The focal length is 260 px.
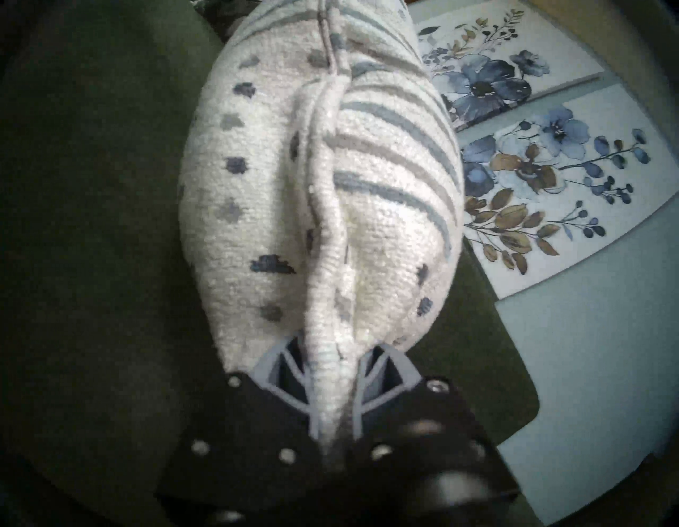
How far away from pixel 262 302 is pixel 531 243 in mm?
1049

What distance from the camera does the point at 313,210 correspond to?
0.093m

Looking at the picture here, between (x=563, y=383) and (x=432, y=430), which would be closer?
(x=432, y=430)

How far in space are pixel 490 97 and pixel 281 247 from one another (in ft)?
4.507

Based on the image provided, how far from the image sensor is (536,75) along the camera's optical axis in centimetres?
96.7

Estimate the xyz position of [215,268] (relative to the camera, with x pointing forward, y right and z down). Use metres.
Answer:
(0.098, -0.046, 0.003)

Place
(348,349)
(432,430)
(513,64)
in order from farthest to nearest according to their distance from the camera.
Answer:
(513,64), (348,349), (432,430)

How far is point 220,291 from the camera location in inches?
3.86

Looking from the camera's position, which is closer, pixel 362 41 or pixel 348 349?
pixel 348 349

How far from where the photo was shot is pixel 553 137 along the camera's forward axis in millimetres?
894

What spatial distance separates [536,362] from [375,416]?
102.0 centimetres

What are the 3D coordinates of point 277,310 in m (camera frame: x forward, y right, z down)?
(0.100, -0.022, 0.019)

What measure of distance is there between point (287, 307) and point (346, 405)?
4.1 centimetres

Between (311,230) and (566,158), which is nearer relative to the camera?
(311,230)

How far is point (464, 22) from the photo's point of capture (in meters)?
1.163

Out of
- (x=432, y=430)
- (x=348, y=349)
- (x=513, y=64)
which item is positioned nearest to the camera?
(x=432, y=430)

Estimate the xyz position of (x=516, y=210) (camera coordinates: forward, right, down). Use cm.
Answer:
(88.9, 67.4, -19.0)

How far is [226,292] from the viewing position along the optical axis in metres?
0.098

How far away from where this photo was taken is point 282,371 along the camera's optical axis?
0.086m

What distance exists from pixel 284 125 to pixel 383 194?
5.2 cm

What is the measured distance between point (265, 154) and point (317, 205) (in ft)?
0.110

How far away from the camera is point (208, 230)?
98 mm

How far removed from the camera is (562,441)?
0.672 metres
